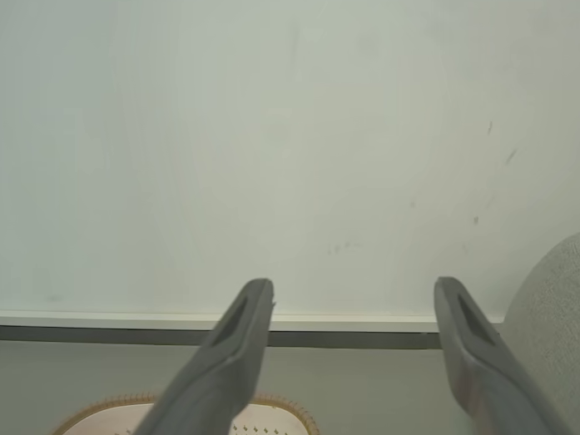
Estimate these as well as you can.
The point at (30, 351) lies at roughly 76.9 centimeters from the camera.
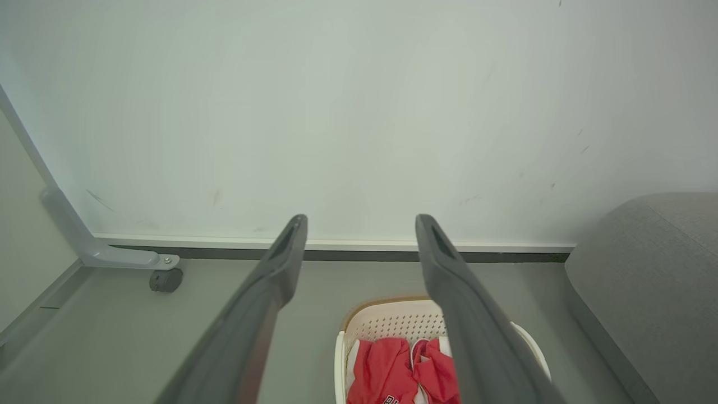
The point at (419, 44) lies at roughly 44.1 centimeters from the camera.
